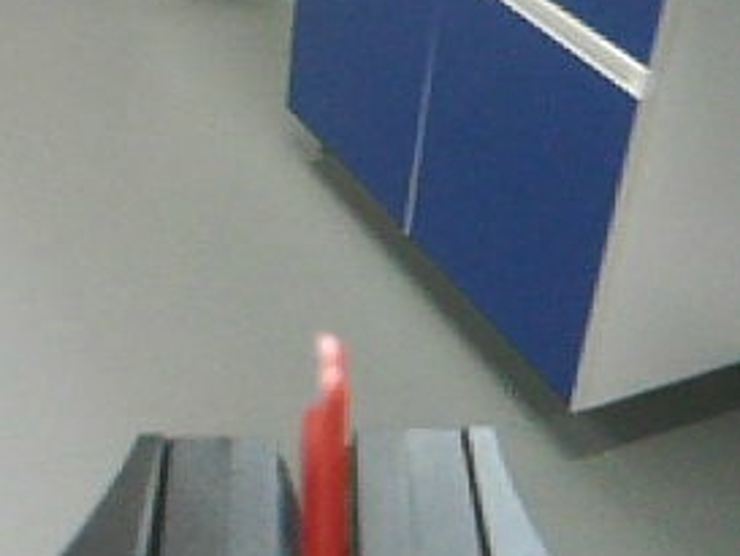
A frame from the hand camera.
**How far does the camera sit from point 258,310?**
about 1.80 m

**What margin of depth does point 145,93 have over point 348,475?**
about 2.14 m

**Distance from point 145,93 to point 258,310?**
about 0.61 m

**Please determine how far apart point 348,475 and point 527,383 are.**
about 1.67 m

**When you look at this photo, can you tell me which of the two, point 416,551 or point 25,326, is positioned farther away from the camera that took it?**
point 25,326

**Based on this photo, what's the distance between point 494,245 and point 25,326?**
about 0.61 m

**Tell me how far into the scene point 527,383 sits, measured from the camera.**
about 1.75 m

